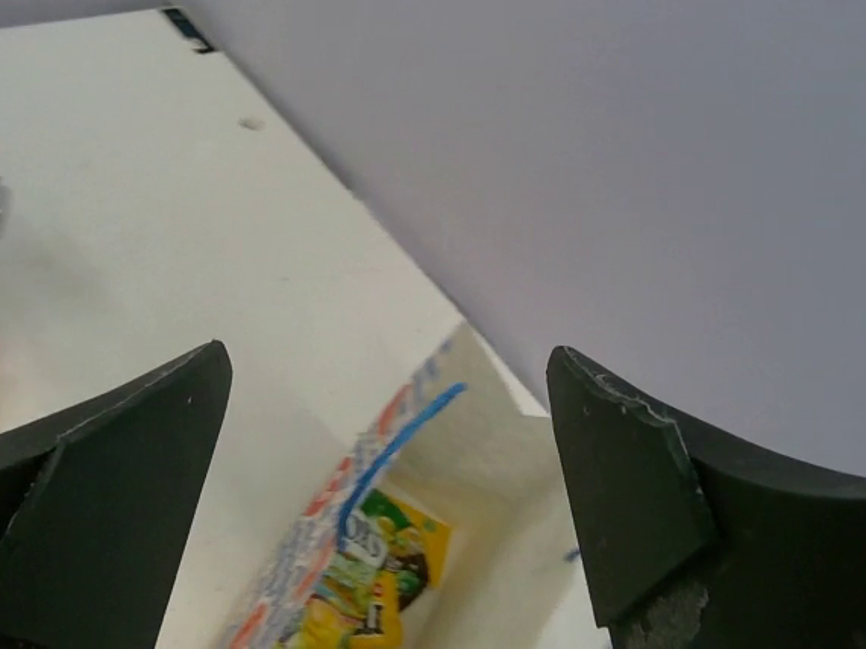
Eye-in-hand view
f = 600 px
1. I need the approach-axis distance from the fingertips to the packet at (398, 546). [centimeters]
about 8.1cm
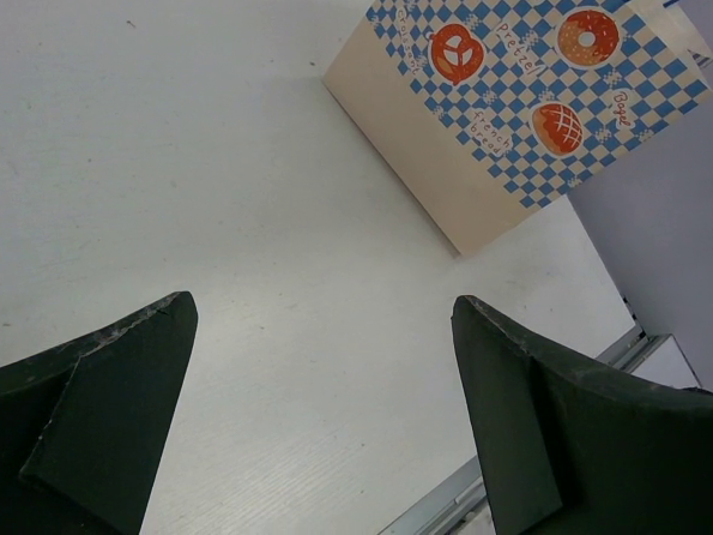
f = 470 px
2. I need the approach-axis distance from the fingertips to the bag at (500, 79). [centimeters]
about 32.2cm
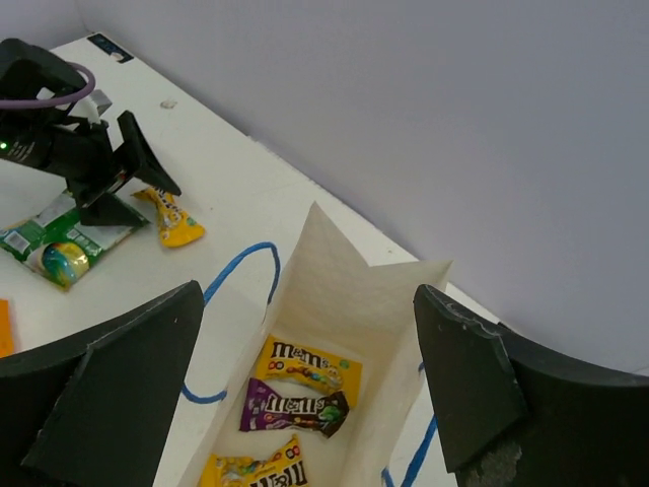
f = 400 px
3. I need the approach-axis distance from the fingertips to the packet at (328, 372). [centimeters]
about 12.0cm
